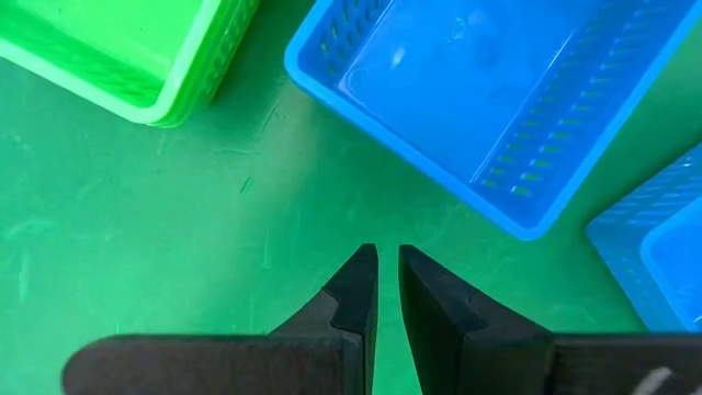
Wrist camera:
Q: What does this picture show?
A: A black gripper is above a scuffed green surface with blue and green plastic baskets around the edges of the view.
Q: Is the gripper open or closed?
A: Nearly closed, with a narrow gap
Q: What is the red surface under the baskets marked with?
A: The surface is green, not red, and it has scuffs and scratches on it.
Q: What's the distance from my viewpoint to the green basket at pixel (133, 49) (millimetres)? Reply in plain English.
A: Its depth is about 165mm.
